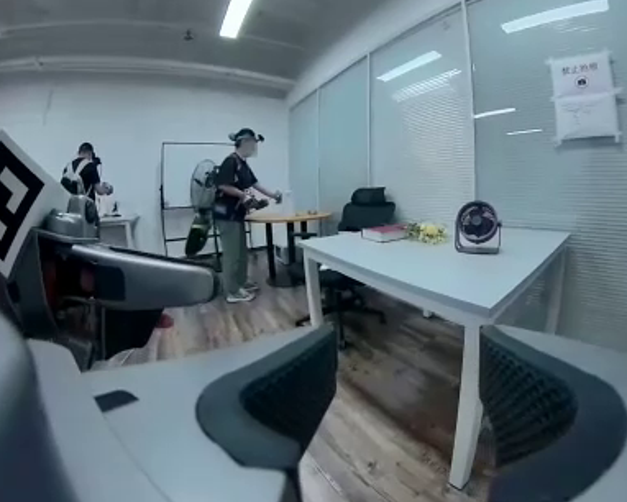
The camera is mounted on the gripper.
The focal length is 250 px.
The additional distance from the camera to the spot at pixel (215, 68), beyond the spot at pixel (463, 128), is 180 centimeters.
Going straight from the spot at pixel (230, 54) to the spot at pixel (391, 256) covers 423 centimeters.
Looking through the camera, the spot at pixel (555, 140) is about 79 centimeters away.
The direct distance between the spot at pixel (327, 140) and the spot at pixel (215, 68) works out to 203 centimeters.
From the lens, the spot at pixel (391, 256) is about 89 centimeters away.
